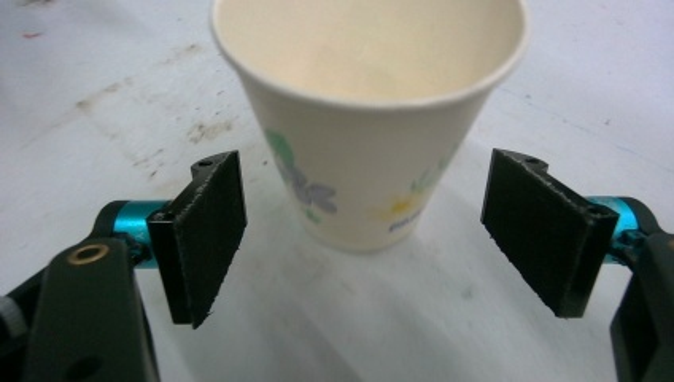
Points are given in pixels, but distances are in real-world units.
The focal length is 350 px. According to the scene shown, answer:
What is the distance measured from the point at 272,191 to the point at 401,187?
0.073m

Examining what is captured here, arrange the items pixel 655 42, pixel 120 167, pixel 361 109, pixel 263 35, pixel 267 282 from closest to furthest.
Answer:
pixel 361 109 → pixel 263 35 → pixel 267 282 → pixel 120 167 → pixel 655 42

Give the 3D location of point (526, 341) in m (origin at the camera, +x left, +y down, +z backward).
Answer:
(-0.061, 0.049, -0.111)

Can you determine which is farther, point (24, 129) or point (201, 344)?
point (24, 129)

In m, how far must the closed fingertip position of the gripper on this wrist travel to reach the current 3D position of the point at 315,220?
0.017

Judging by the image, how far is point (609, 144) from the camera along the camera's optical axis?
0.160 meters

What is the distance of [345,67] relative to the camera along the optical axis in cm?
12.0

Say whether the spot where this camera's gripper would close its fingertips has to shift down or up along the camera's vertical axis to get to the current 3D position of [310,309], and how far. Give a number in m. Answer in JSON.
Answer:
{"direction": "down", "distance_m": 0.034}

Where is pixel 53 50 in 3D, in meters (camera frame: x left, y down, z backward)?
(0.176, -0.087, -0.212)

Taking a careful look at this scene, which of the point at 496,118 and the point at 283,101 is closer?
the point at 283,101

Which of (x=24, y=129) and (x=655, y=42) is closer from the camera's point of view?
(x=24, y=129)

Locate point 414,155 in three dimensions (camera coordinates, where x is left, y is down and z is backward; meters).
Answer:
(-0.017, -0.008, -0.076)

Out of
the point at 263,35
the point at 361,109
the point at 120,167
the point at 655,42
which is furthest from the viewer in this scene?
the point at 655,42

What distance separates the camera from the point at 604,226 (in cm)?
6.7

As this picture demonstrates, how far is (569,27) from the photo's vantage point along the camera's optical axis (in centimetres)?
21.7

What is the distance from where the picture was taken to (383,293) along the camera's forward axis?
121 mm

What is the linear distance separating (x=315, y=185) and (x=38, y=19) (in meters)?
0.268

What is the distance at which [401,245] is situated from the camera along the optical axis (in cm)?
13.1

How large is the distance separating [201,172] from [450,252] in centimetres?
9.2

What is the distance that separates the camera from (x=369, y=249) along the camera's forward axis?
12.7 centimetres

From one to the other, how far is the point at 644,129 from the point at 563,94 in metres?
0.039

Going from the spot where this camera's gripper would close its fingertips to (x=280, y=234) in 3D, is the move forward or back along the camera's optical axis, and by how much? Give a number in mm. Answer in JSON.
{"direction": "forward", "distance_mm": 23}

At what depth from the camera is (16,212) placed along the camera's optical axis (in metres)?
0.143

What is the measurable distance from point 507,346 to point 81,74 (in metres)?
0.249

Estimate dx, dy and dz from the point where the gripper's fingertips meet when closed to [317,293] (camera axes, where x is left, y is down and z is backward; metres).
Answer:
(0.016, 0.030, -0.009)

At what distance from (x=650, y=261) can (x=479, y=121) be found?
0.117 m

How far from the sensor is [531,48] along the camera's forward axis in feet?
0.674
